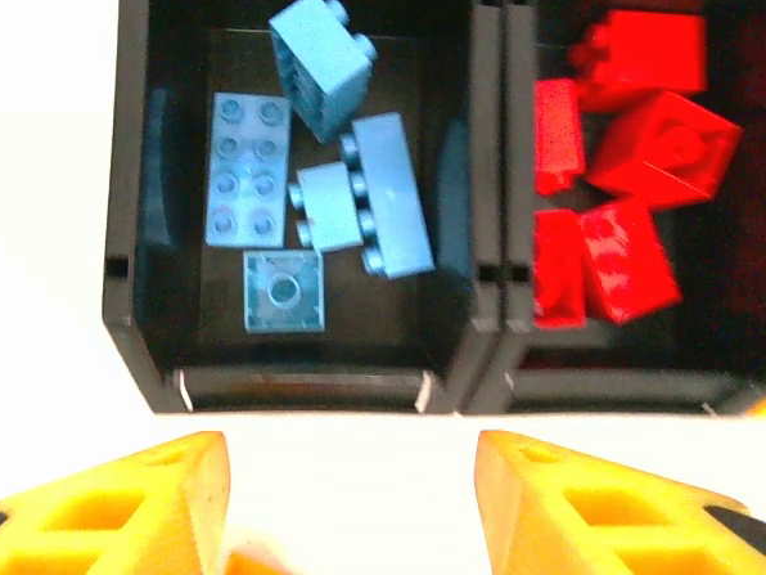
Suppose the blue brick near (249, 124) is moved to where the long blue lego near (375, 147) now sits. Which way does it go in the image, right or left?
Right
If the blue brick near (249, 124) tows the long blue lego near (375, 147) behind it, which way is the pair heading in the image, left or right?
Left
